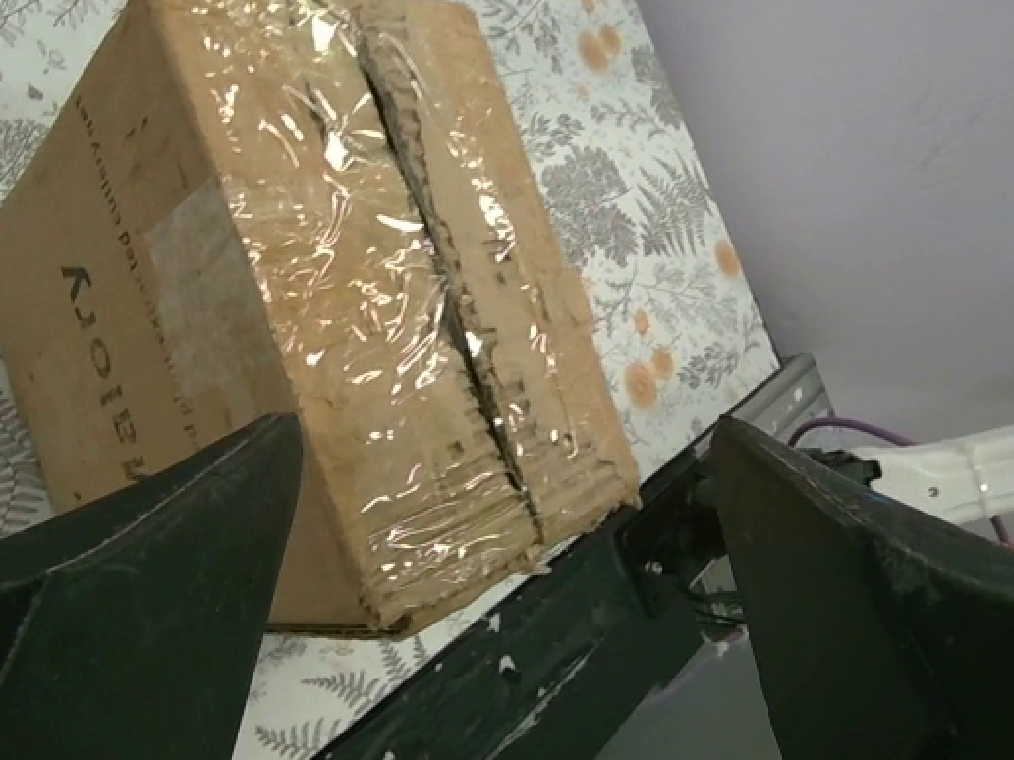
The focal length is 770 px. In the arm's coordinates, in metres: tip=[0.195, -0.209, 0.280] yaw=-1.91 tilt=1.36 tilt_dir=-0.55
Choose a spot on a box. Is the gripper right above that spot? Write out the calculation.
Box: at (278, 211)
Going straight down, the gripper lands at: (374, 471)
Offset right in the image ≈ -0.033 m
Offset up in the image ≈ 0.055 m
Image right, in the arm's axes = (cos(yaw), sin(yaw)) = (cos(-1.91), sin(-1.91)) = (-0.333, -0.943)
Image up, in the arm's axes = (-sin(yaw), cos(yaw)) = (0.943, -0.333)
Move = offset right × image right + offset up × image up = -0.033 × (-0.333, -0.943) + 0.055 × (0.943, -0.333) = (0.063, 0.013) m
Goal = tip + move = (0.195, -0.209) + (0.063, 0.013) = (0.258, -0.196) m
Distance to move = √(0.063² + 0.013²) = 0.064 m
Lined up (within 0.02 m)? 0.064 ≥ 0.02, so no
